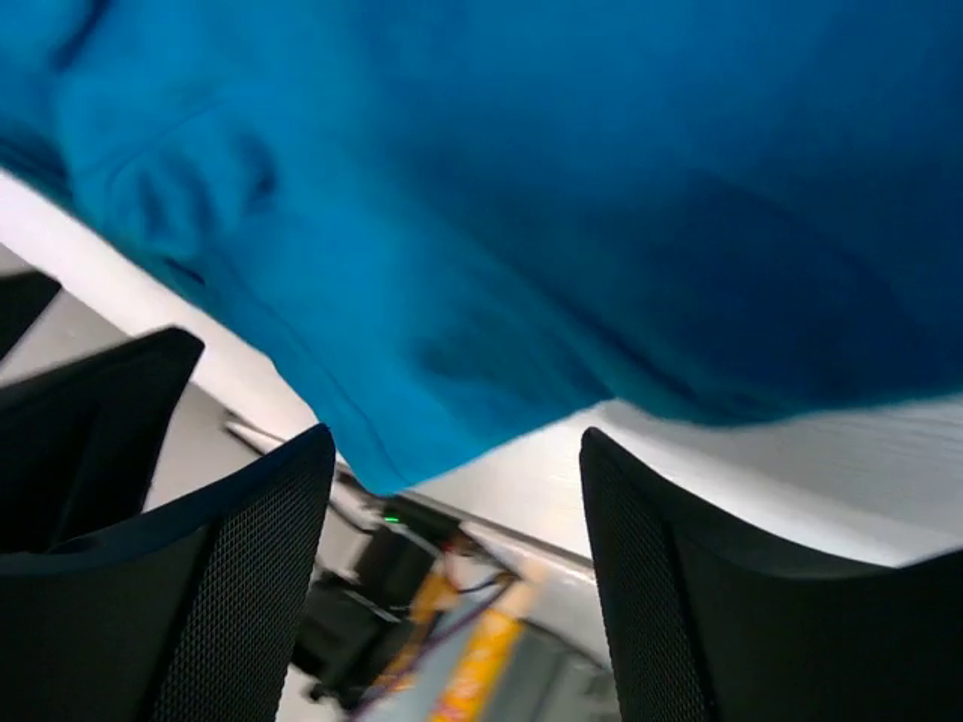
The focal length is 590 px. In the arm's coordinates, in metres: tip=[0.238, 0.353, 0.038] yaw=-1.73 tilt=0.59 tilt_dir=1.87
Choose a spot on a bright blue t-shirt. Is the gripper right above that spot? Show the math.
Bright blue t-shirt: at (527, 196)
Spot straight below the gripper: (499, 371)
Error right in the image ≈ 0.001 m
Error up in the image ≈ 0.064 m
Image right, in the arm's axes = (cos(yaw), sin(yaw)) = (cos(-1.73), sin(-1.73)) = (-0.159, -0.987)
Image up, in the arm's axes = (-sin(yaw), cos(yaw)) = (0.987, -0.159)
Move = error right × image right + error up × image up = 0.001 × (-0.159, -0.987) + 0.064 × (0.987, -0.159) = (0.063, -0.011) m
Goal = tip + move = (0.238, 0.353) + (0.063, -0.011) = (0.301, 0.342) m
Length of the move = √(0.063² + (-0.011)²) = 0.064 m
Lined up (within 0.02 m)? 0.064 ≥ 0.02, so no
